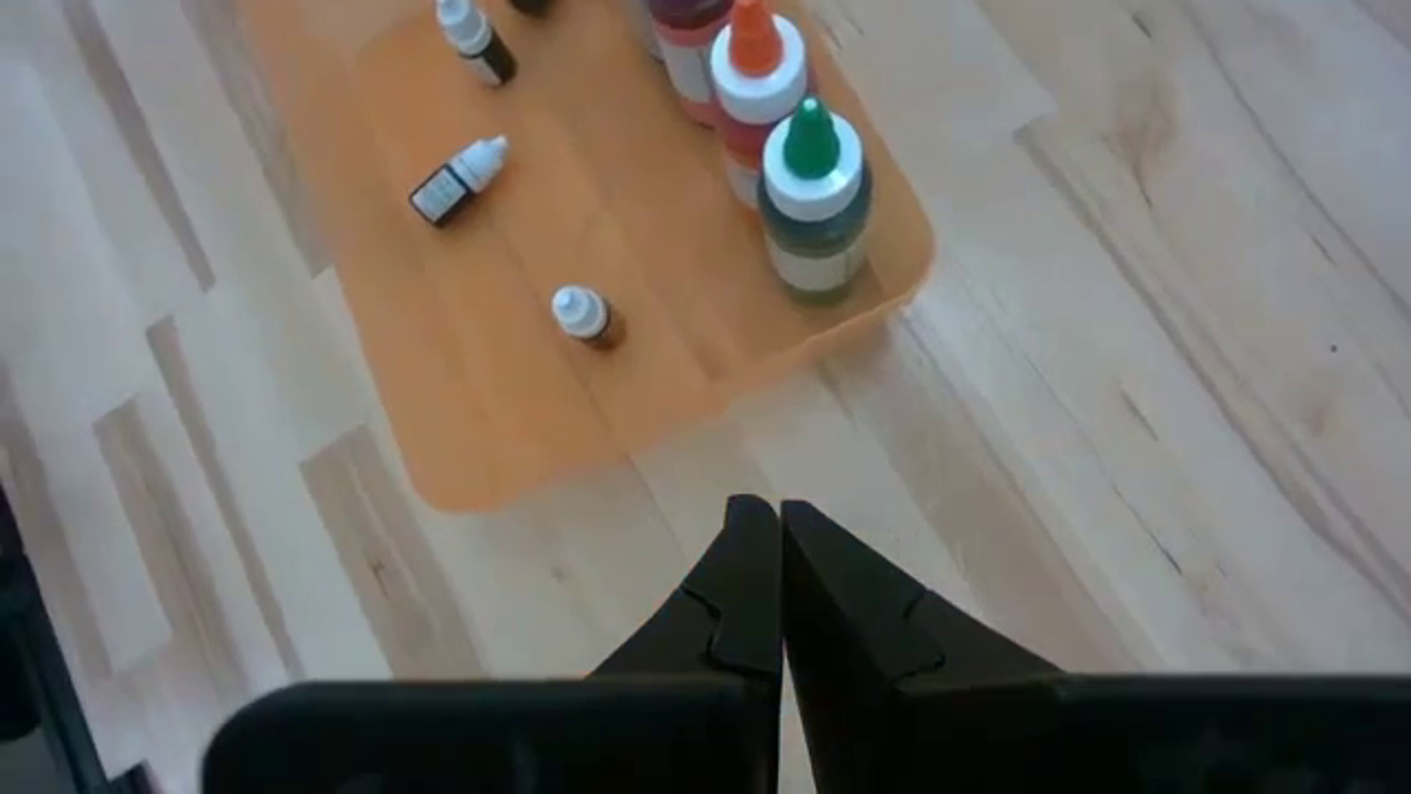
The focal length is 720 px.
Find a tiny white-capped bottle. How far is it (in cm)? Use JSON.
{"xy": [457, 184], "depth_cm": 30.2}
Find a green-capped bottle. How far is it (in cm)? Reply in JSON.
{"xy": [816, 186], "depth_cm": 19.5}
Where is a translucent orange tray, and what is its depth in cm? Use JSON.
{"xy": [605, 212], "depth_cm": 31.0}
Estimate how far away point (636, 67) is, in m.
0.316
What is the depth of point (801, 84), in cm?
20.5
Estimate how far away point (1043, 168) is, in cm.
28.2
